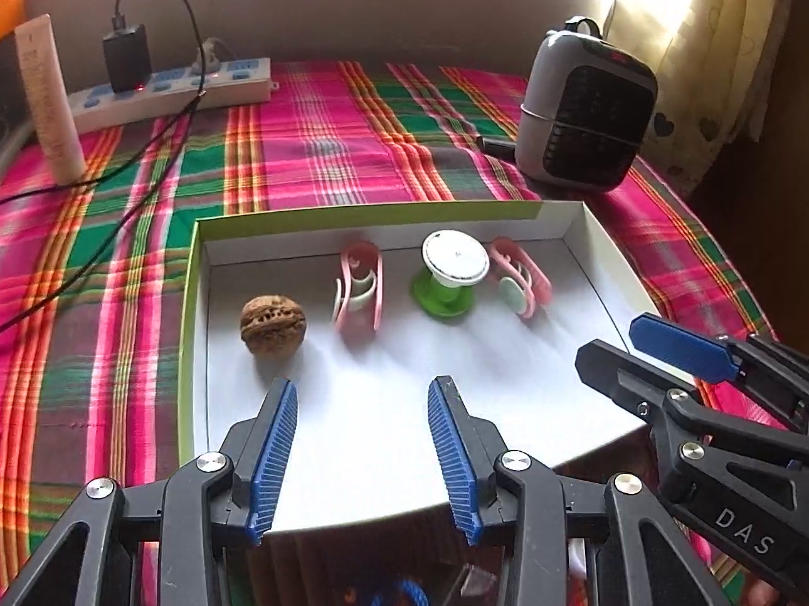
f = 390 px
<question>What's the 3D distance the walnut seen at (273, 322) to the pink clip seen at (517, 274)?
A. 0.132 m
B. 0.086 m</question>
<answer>A</answer>
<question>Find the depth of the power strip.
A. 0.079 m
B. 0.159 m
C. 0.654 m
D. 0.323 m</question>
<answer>D</answer>
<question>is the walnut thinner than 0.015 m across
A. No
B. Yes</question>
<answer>A</answer>
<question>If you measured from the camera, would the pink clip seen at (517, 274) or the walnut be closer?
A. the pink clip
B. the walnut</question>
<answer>B</answer>
